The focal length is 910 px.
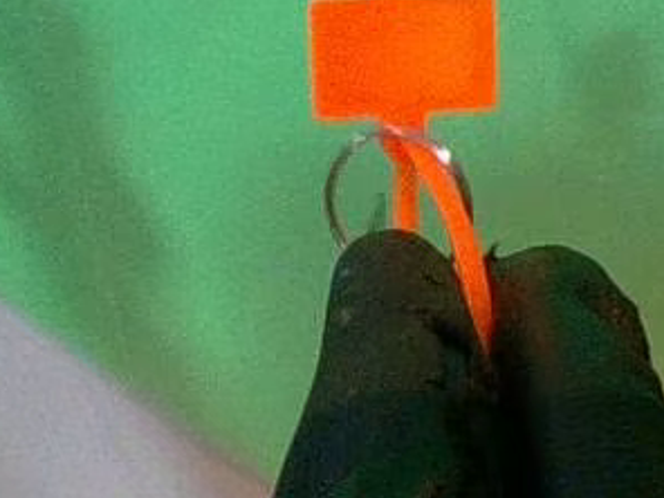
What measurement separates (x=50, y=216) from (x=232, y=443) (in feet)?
0.317

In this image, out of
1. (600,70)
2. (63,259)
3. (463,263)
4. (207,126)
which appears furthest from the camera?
(63,259)

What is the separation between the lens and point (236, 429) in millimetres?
304

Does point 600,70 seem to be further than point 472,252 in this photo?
Yes

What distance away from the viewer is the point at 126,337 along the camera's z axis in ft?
1.054

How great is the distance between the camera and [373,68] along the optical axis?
0.316ft

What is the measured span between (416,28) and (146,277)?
20.3cm

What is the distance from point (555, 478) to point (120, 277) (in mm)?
248

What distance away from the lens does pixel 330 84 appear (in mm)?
97

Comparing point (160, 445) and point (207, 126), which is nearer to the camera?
point (207, 126)

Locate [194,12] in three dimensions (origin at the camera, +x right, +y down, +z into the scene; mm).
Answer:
(-30, -52, 200)

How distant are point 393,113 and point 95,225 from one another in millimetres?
209

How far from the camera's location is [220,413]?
30.5 centimetres

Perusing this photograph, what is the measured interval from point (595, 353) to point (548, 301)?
0.011m

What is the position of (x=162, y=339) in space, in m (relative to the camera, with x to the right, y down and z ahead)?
(-0.055, 0.029, 0.302)

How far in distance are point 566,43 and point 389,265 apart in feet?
0.249

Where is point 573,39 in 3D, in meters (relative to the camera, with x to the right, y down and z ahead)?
(0.039, -0.034, 0.143)

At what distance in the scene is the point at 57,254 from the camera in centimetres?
32.2

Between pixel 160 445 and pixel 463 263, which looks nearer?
pixel 463 263

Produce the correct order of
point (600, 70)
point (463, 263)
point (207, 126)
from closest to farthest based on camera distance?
point (463, 263)
point (600, 70)
point (207, 126)

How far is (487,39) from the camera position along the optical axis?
0.096 m

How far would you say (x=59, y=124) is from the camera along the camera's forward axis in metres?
0.269

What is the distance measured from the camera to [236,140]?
0.705ft
